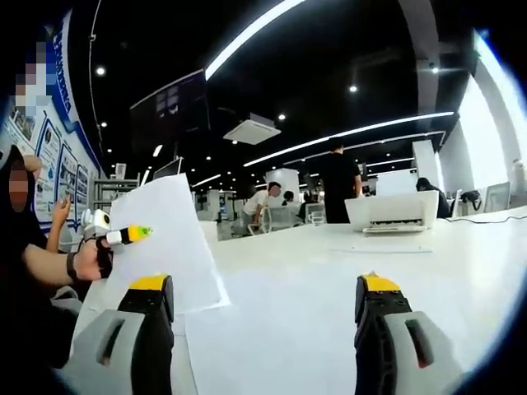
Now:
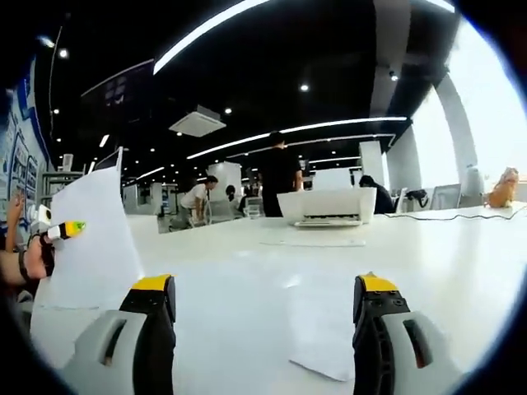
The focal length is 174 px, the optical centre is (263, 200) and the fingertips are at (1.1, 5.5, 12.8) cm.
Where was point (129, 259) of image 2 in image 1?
[201, 265]
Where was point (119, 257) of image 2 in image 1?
[190, 265]
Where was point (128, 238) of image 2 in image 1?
[201, 244]
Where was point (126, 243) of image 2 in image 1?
[198, 250]
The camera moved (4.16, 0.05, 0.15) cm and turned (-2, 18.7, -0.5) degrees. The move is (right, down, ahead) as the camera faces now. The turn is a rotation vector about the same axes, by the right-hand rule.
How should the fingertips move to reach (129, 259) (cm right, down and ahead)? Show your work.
In image 1: (201, 265)
Lens distortion: too large to triangulate
Depth ≈ 19.1 cm
Right of the camera ≈ -20.1 cm
Down from the camera ≈ 8.9 cm
Offset = (right, down, depth) - fingertips = (-20.1, 8.9, 19.1) - (1.1, 5.5, 12.8) = (-21.2, 3.4, 6.3) cm
Would the fingertips close on that exact spot? no
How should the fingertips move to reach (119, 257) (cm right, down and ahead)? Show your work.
In image 1: (190, 265)
Lens distortion: too large to triangulate
Depth ≈ 18.7 cm
Right of the camera ≈ -22.2 cm
Down from the camera ≈ 8.9 cm
Offset = (right, down, depth) - fingertips = (-22.2, 8.9, 18.7) - (1.1, 5.5, 12.8) = (-23.3, 3.4, 5.9) cm
Would the fingertips close on that exact spot? no
